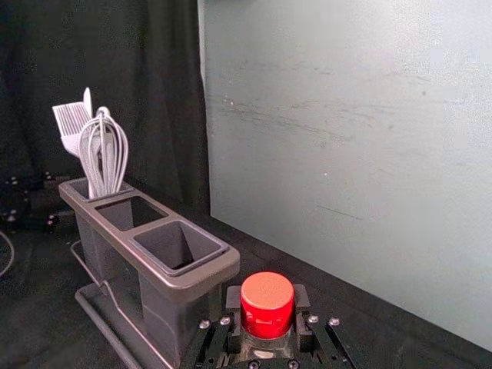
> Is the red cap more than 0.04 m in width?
Nope.
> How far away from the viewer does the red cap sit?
0.138 m.
